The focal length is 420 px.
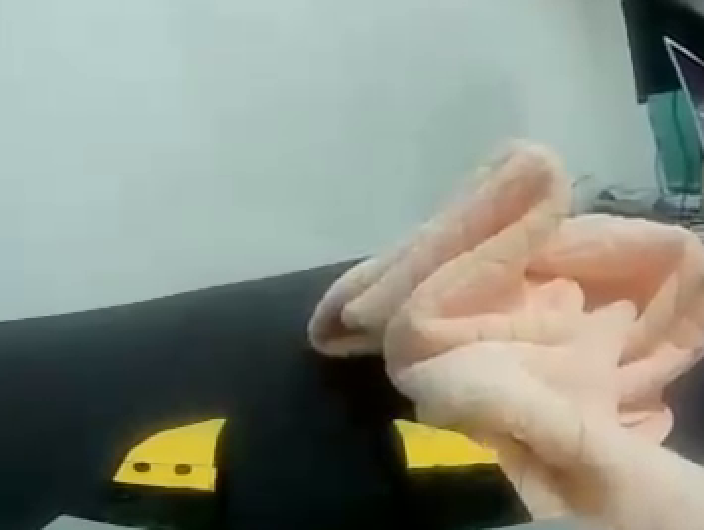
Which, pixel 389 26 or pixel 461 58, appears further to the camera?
pixel 461 58

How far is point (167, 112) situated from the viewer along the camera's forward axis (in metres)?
0.534

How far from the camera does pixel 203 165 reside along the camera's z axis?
1.906ft

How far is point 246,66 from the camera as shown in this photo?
0.598 metres

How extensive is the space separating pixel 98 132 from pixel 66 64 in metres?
0.112

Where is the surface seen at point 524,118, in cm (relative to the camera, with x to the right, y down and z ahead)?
(50.5, -41.4, 108.6)

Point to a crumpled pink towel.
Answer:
[570,338]

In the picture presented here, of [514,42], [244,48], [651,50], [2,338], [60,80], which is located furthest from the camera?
[514,42]

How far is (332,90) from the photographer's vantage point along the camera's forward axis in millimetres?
699

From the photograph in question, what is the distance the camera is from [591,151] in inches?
55.61

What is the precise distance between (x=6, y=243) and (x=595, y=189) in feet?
5.733

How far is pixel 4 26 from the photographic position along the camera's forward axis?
349 mm

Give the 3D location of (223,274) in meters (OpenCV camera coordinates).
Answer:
(-0.198, 0.016, 0.624)

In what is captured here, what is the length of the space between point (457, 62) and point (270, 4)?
1.566ft

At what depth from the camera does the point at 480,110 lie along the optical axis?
0.952 m

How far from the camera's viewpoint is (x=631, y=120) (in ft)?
4.976

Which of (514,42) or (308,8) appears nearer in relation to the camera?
(308,8)

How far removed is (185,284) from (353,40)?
533 mm
